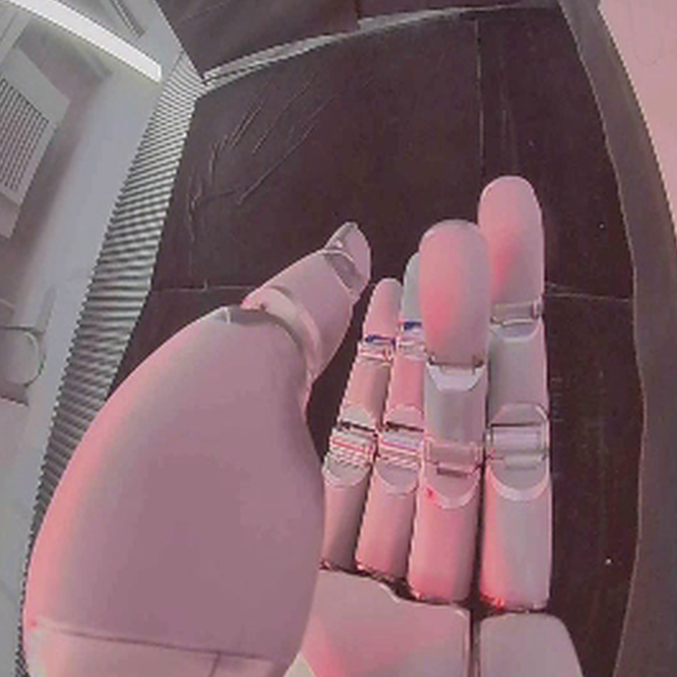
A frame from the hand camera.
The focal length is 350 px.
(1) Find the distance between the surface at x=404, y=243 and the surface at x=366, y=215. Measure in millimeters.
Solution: 117 mm.
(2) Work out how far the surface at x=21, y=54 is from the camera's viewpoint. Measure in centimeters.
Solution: 103.8 cm.
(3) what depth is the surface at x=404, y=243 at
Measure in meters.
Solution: 0.796 m.
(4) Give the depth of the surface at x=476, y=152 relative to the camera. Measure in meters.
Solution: 0.792 m.
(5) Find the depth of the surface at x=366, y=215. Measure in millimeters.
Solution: 843 mm.
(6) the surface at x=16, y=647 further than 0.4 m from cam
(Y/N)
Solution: Y.
